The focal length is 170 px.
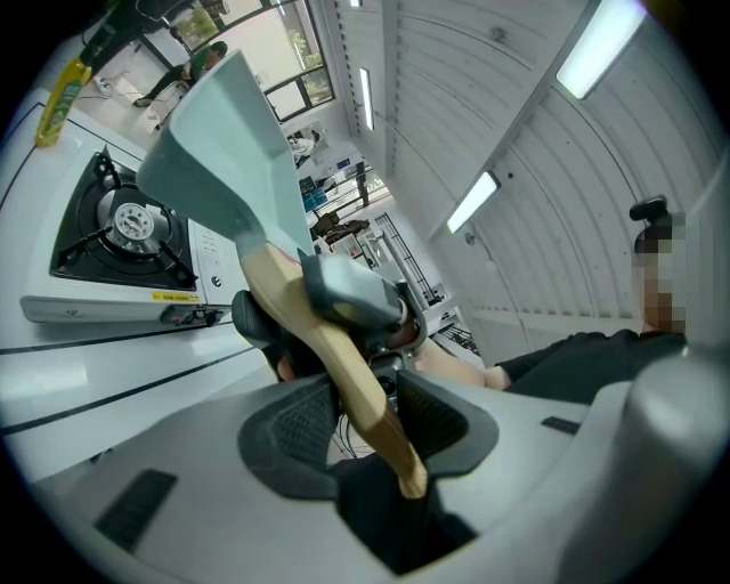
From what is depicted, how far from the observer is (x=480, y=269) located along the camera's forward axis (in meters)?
2.696

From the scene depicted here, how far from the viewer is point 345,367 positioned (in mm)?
99

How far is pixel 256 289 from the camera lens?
0.329 ft

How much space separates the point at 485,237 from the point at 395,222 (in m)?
2.796

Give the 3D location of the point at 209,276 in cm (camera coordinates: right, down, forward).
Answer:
(-29.2, -3.0, 25.5)

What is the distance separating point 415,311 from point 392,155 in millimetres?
4170

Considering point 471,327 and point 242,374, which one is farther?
point 471,327

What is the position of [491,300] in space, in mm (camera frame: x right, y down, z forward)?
(2358, 151, 2828)

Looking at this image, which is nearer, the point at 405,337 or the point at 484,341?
the point at 405,337

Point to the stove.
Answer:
(114,228)

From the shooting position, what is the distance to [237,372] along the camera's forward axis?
29.2cm

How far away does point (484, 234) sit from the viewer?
2167 millimetres

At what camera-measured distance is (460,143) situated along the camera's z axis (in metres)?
1.554

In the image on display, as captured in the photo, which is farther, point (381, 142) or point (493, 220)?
point (381, 142)

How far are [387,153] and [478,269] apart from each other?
2.950 m

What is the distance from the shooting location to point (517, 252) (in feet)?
5.664

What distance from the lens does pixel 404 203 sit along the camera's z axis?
146.10 inches

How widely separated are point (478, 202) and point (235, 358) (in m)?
2.205
